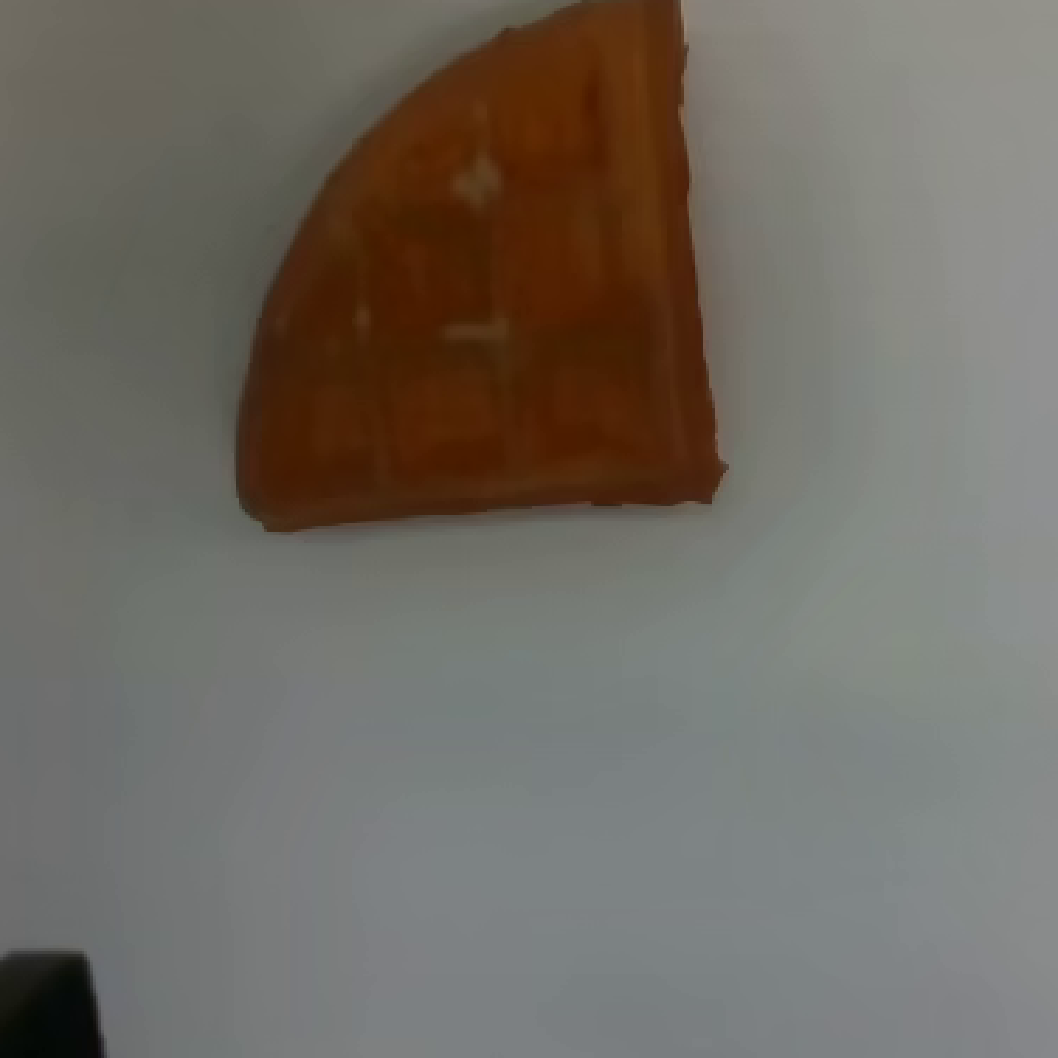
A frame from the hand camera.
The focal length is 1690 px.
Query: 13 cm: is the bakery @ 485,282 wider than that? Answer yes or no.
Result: No
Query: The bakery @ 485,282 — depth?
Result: 28.4 cm
